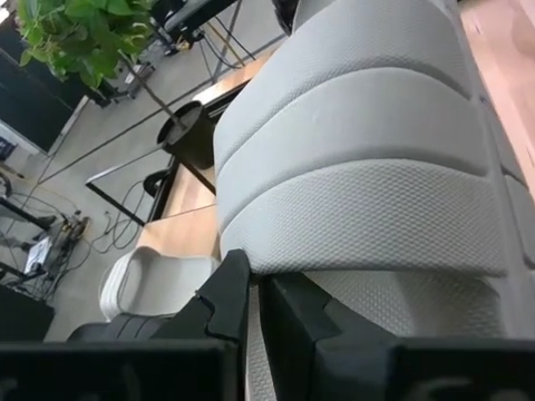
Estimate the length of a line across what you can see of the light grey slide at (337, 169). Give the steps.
Actual size ≈ 9.3 cm
Opposite edges: (216, 169), (519, 169)
Size in pixels = 519 - 216 = 303 px
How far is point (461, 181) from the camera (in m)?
0.091
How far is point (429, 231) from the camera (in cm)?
8.5
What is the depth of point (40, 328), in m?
2.494
